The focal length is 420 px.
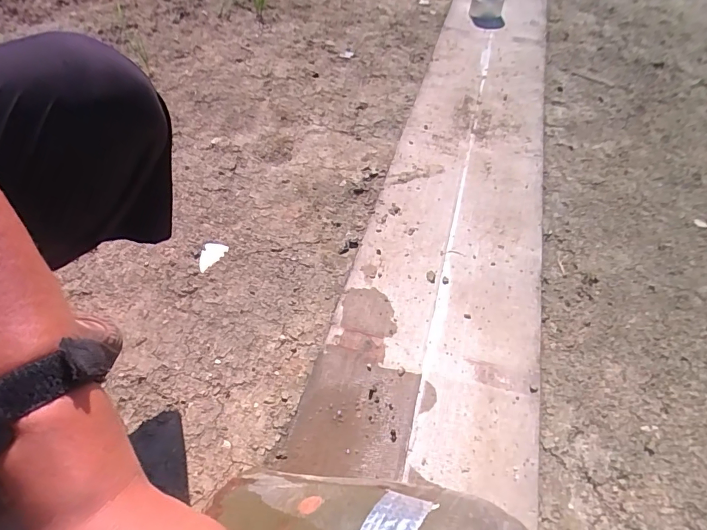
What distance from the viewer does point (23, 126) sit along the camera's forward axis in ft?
1.005

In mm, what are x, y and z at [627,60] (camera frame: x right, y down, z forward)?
(705, -528, 1130)

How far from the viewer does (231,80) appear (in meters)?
1.025

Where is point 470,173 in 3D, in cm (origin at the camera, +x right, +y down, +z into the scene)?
(22.9, -17.9, 84.4)

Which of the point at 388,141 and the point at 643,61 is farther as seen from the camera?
the point at 643,61

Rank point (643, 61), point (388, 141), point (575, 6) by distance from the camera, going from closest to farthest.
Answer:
point (388, 141) < point (643, 61) < point (575, 6)

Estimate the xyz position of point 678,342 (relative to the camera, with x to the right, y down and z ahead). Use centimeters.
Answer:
(46.2, 11.0, 61.6)

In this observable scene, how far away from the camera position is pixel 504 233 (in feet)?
2.446

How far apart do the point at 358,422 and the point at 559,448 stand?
24.5 centimetres

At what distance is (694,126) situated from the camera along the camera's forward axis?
3.134 ft

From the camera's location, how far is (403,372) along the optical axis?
571mm

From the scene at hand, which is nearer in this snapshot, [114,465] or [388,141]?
[114,465]

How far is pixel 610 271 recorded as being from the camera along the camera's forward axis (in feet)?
2.294

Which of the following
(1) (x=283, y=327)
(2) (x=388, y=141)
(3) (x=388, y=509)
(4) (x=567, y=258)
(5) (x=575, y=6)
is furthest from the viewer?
(5) (x=575, y=6)

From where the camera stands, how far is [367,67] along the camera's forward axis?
1.093 m

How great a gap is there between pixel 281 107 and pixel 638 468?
92.2 centimetres

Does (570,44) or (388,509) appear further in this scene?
(570,44)

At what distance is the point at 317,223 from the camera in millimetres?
754

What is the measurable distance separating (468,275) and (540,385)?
0.196 meters

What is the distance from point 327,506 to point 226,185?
639 mm

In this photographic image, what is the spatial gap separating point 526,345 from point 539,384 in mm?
59

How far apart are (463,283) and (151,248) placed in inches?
20.15

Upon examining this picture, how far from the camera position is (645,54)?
1.159m
